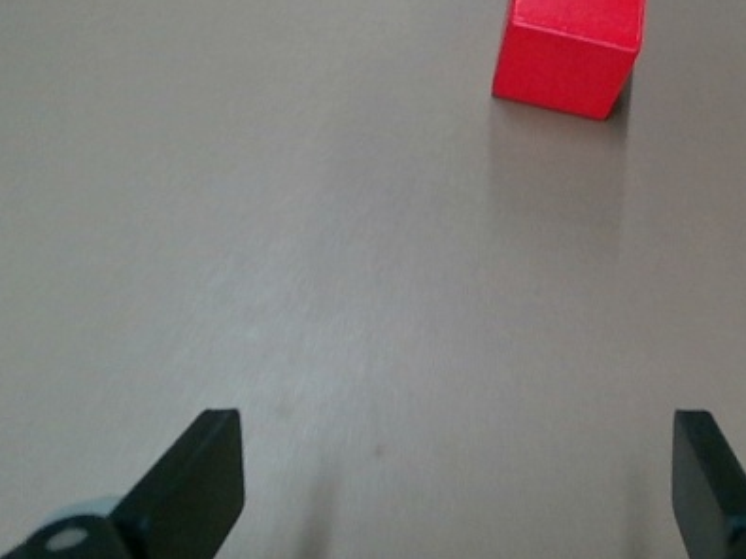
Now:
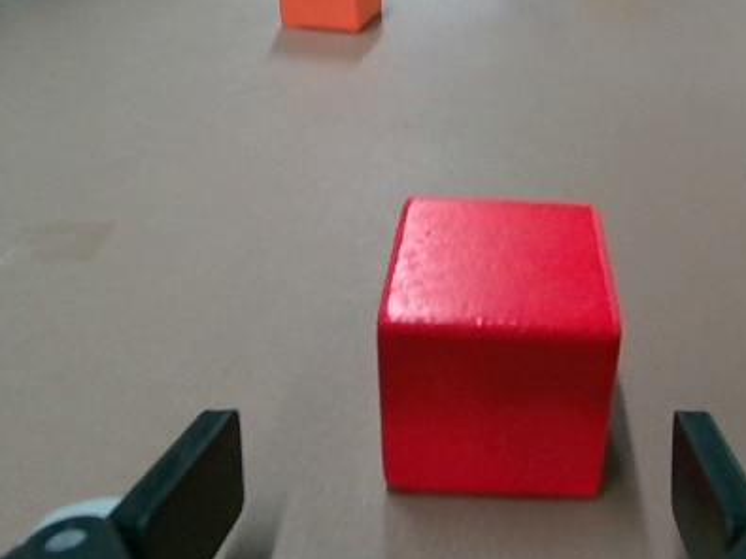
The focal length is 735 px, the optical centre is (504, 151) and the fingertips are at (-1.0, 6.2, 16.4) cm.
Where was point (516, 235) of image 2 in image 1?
out of view
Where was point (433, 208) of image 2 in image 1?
out of view
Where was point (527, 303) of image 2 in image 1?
[591, 22]
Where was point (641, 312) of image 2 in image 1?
[656, 15]
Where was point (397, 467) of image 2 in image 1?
[501, 86]
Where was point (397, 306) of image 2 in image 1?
[518, 11]
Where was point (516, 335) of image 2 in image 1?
[581, 41]
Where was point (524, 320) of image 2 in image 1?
[587, 32]
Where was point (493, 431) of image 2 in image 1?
[557, 81]
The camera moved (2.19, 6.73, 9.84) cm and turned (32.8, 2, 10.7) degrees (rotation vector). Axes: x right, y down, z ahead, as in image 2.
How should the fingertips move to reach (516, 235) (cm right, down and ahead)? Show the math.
Match in image 1: out of view, so can't triangulate
Depth by eye ≈ 16.9 cm
Right of the camera = (x - centre x) × depth / focal length = (516 - 504) × 16.9 / 735 = 0.3 cm
Down from the camera = (y - centre y) × depth / focal length = (235 - 151) × 16.9 / 735 = 1.9 cm
From the fingertips = (right, down, depth) - fingertips = (0.3, 1.9, 16.9) - (-1.0, 6.2, 16.4) = (1.3, -4.3, 0.5) cm
Is that point where the fingertips would close? no
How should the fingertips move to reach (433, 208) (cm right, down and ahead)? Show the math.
Match in image 1: out of view, so can't triangulate
Depth by eye ≈ 17.6 cm
Right of the camera = (x - centre x) × depth / focal length = (433 - 504) × 17.6 / 735 = -1.7 cm
Down from the camera = (y - centre y) × depth / focal length = (208 - 151) × 17.6 / 735 = 1.4 cm
From the fingertips = (right, down, depth) - fingertips = (-1.7, 1.4, 17.6) - (-1.0, 6.2, 16.4) = (-0.7, -4.8, 1.2) cm
Is that point where the fingertips would close? no
